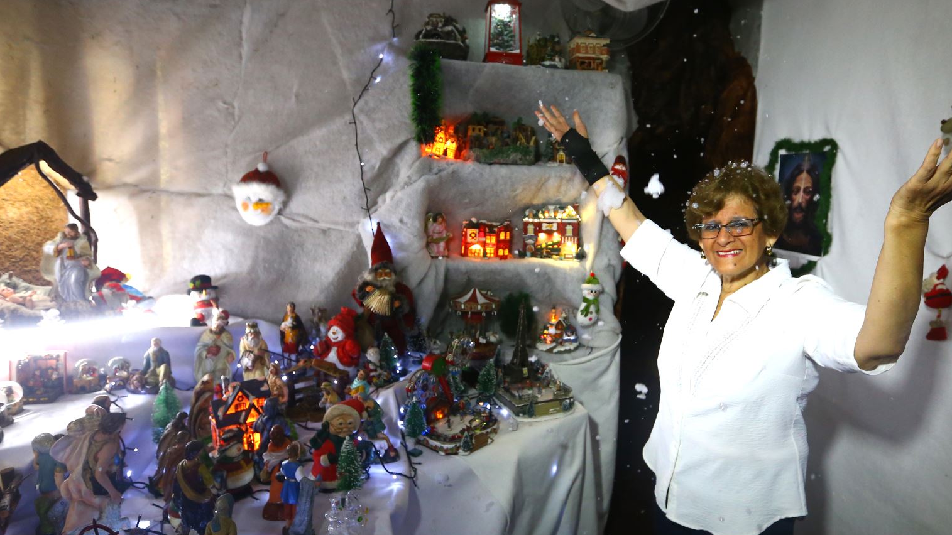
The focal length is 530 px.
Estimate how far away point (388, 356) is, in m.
2.90
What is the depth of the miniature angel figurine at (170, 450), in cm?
185.6
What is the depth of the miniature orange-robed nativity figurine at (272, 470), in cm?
196.9
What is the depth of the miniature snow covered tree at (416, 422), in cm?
252.5
